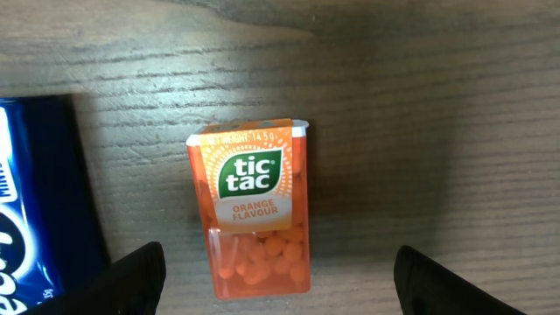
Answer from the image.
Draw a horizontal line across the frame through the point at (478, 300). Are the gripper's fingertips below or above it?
Above.
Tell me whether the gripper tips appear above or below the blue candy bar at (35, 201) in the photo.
Below.
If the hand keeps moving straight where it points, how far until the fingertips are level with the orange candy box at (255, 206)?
0.3 inches.
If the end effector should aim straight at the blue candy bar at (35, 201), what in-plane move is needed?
3.0 inches left / 0.9 inches up.
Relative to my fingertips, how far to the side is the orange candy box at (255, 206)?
0.3 inches left.
